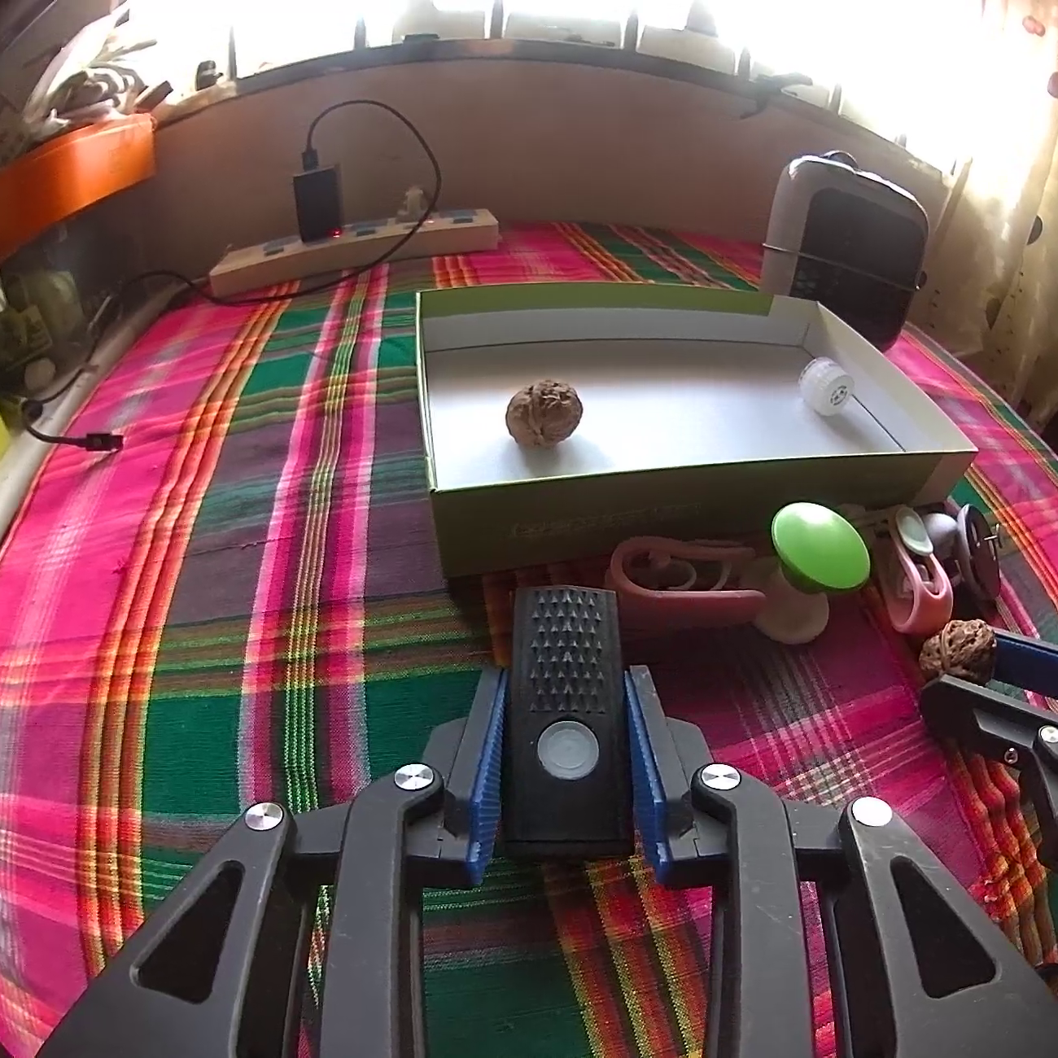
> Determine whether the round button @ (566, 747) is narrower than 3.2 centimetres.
Yes.
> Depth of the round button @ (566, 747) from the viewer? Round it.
10 centimetres.
